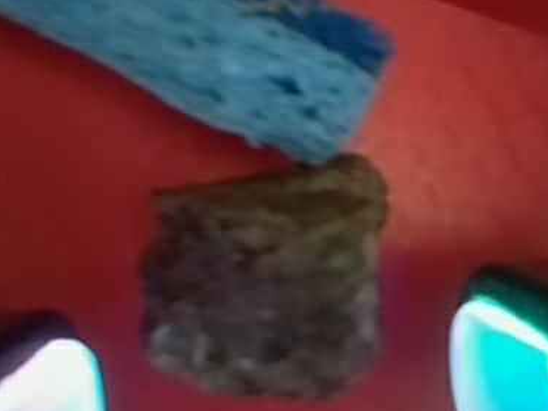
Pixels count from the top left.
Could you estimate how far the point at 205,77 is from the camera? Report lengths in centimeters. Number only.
6.2
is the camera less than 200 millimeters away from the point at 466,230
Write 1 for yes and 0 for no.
1
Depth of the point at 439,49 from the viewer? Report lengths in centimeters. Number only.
8.8
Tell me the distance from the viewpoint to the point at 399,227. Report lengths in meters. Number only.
0.087
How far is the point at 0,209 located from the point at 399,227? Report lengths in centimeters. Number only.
7.1
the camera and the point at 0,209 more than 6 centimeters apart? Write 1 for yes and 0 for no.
1
